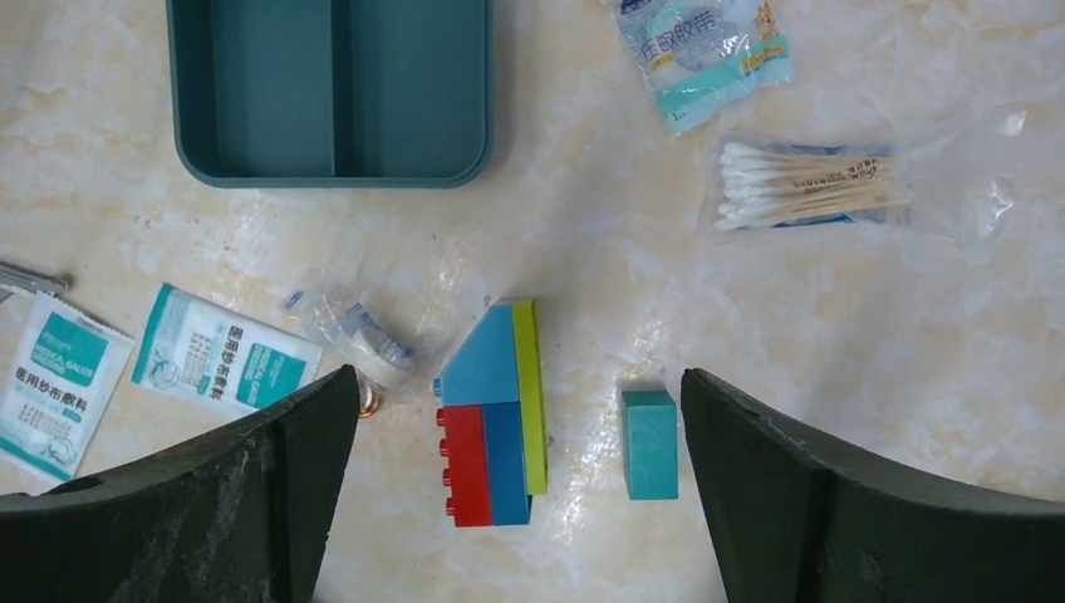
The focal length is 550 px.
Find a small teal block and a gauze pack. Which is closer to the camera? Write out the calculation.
Small teal block: at (648, 407), depth ≈ 27.0 cm
Gauze pack: at (72, 354), depth ≈ 30.7 cm
Comparison: 27.0 < 30.7
Closer to the camera: small teal block
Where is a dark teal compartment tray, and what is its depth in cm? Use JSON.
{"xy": [334, 88], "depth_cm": 26.8}
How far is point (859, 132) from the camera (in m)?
0.27
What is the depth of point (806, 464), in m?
0.08
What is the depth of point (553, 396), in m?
0.30
